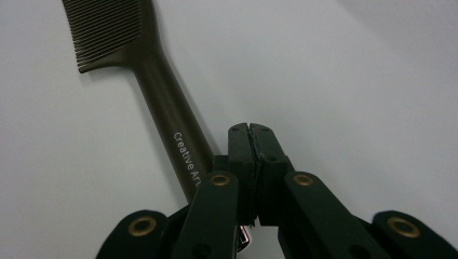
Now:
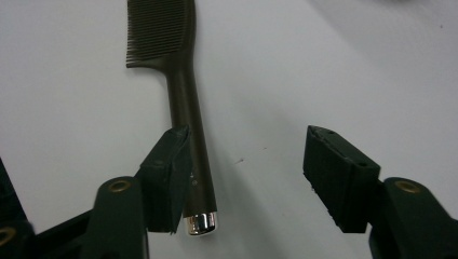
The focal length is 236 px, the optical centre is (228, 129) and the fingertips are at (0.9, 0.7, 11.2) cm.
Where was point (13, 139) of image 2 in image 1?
out of view
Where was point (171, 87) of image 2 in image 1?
[142, 81]
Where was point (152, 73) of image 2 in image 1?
[114, 73]
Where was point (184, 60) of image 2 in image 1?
[150, 46]
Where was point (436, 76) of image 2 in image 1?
out of view
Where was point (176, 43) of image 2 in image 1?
[135, 29]
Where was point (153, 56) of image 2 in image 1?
[110, 51]
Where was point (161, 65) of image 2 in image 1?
[122, 59]
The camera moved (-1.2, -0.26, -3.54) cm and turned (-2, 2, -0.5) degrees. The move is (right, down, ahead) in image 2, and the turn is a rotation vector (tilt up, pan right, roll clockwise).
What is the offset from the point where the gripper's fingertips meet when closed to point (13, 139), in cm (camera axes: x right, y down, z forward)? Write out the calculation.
Match in image 1: out of view, so can't triangulate
Estimated depth ≈ 14.7 cm
Right of the camera ≈ -13.6 cm
Down from the camera ≈ 0.7 cm
From the fingertips = (right, down, depth) − fingertips = (-13.6, 0.7, 14.7) − (0.9, 0.7, 11.2) = (-14.5, 0.0, 3.5) cm
Between the fingers? no
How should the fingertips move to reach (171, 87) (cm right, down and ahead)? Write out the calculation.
Match in image 1: (142, 81)
Lens distortion: small
With the camera's turn undone = (142, 81) rotated by (2, -2, 0.5) degrees = (132, 71)
Shift in x = 132 − 171 = -39 px
Pixels from centre = 132 − 228 = -96 px
Depth = (focal length × move right − pixels from centre × move ahead) ÷ shift = (236 × (-1.2) − (-96) × (-3.54)) ÷ (-39) = (-283.2 − 339.84) ÷ (-39) = -623.04 ÷ (-39) = 16.0 cm
Right of the camera = (x − centre x) × depth ÷ focal length = (171 − 228) × 16.0 ÷ 236 = -3.9 cm
Down from the camera = (y − centre y) × depth ÷ focal length = (87 − 129) × 16.0 ÷ 236 = -2.8 cm
From the fingertips = (right, down, depth) − fingertips = (-3.9, -2.8, 16.0) − (0.9, 0.7, 11.2) = (-4.8, -3.5, 4.8) cm
Between the fingers? no
